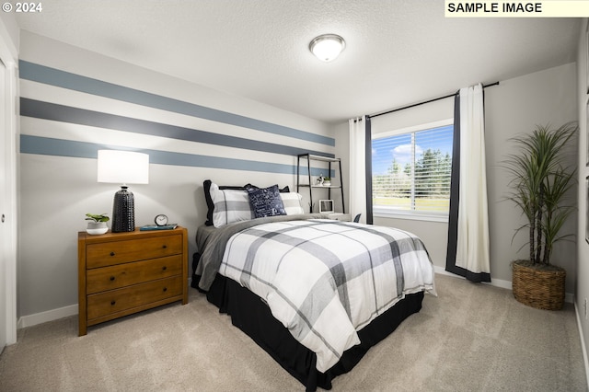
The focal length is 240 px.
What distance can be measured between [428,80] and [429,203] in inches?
63.4

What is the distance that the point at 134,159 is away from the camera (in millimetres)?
2006

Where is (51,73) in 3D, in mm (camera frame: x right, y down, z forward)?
(-2032, -1026, 2033)

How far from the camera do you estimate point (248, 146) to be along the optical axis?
132 inches

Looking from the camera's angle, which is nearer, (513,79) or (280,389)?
(280,389)

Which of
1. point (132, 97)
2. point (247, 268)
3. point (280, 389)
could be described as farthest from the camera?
point (132, 97)

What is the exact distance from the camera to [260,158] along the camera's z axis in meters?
3.48

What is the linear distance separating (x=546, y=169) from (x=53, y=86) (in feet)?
14.6

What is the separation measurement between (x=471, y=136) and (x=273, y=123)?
100 inches

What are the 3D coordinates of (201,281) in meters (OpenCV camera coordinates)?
(-0.84, 0.77, 2.19)

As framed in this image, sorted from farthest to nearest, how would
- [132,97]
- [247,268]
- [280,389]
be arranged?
[132,97] → [247,268] → [280,389]

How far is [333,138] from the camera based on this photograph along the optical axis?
15.0 feet

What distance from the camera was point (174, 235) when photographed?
7.17 feet

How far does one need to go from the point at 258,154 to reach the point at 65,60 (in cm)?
207

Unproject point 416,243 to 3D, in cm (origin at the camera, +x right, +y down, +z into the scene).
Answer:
(105, 41, 209)

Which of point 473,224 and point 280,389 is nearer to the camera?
point 280,389

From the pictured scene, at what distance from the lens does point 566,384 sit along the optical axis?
4.33ft

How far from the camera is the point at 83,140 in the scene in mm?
2148

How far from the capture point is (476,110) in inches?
111

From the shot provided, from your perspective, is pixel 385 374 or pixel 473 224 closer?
pixel 385 374

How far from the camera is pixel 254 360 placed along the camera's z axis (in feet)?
4.94

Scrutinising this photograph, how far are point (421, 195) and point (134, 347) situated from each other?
360 centimetres

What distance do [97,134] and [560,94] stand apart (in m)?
4.48
